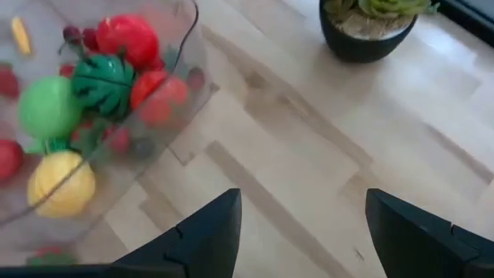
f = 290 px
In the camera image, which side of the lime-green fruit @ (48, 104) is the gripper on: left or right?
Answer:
right
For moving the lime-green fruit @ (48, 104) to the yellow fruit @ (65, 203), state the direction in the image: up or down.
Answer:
down
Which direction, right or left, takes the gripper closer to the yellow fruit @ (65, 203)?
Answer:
left
